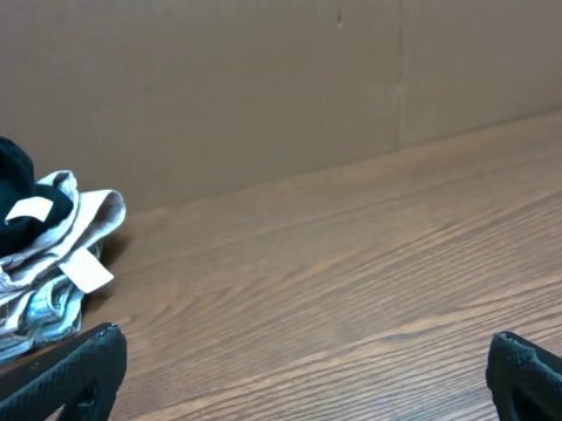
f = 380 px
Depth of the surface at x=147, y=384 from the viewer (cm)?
Around 31.6 cm
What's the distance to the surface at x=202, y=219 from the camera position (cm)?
Around 55.7 cm
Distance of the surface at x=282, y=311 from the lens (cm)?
Around 36.2 cm
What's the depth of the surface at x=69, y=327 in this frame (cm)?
Around 37.6 cm
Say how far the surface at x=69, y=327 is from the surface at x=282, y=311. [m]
Around 0.203 m
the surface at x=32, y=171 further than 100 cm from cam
No
